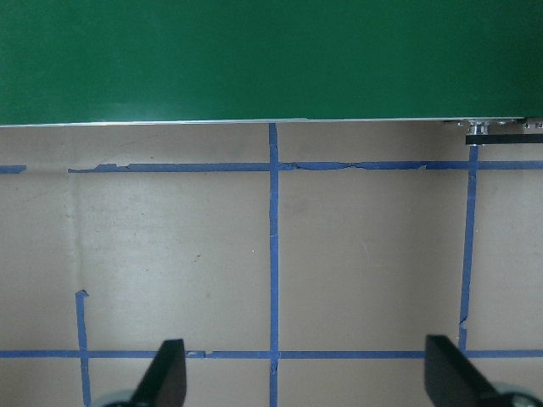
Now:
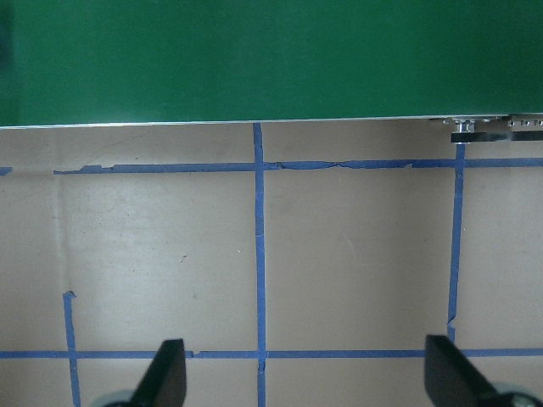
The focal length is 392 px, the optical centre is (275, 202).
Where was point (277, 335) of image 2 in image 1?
[290, 335]
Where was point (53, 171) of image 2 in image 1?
[68, 170]
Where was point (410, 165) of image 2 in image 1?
[424, 167]
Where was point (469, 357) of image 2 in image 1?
[477, 358]
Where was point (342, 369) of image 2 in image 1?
[354, 369]
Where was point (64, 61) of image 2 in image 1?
[84, 60]
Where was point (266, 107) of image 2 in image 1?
[285, 107]
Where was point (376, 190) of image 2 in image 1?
[390, 191]
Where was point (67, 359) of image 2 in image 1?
[78, 358]
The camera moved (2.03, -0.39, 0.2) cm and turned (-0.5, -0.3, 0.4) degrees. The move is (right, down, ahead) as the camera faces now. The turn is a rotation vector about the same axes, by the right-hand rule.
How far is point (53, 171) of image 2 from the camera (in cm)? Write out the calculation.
In image 1: (68, 170)
Lens distortion: small
Without the rotation = (68, 170) rotated by (0.5, 0.3, -0.4) degrees = (70, 168)
Disparity in x = 70 − 53 = 17 px
Pixels from centre = 70 − 275 = -205 px
Depth = (focal length × move right − pixels from centre × move ahead) / disparity = (392 × 2.03 − (-205) × 0.2) / 17 = (795.76 − (-41)) / 17 = 836.76 / 17 = 49.2 cm
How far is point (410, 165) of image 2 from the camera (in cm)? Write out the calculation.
In image 1: (424, 167)
Lens distortion: small
Without the rotation = (424, 167) rotated by (0.5, 0.3, -0.4) degrees = (426, 162)
Disparity in x = 426 − 410 = 16 px
Pixels from centre = 426 − 275 = 151 px
Depth = (focal length × move right − pixels from centre × move ahead) / disparity = (392 × 2.03 − 151 × 0.2) / 16 = (795.76 − 30.2) / 16 = 765.56 / 16 = 47.8 cm
